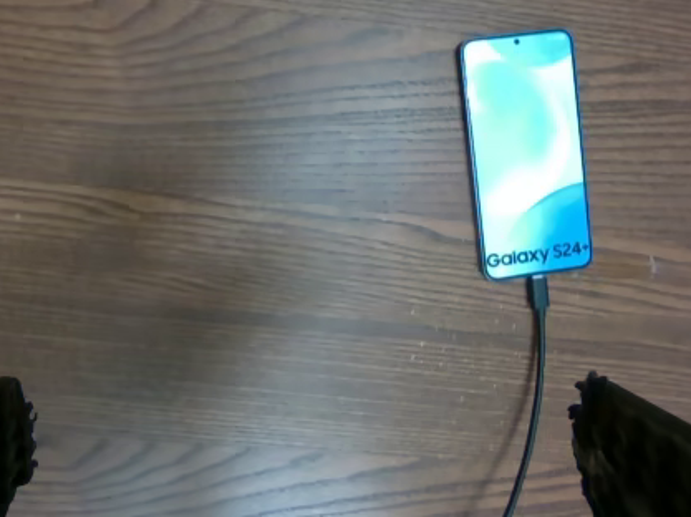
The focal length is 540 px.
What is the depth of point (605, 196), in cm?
36.3
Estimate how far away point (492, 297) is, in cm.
36.2
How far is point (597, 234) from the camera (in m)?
0.36
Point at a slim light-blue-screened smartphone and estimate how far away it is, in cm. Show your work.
Pixel: (526, 153)
Edges: (514, 35), (538, 272)
Size in pixels = sqrt((538 - 514)^2 + (272 - 35)^2) = 238 px
Real size ≈ 15.5 cm
Depth = focal length * real size / size in pixels = 540 * 15.5 / 238 = 35.2 cm
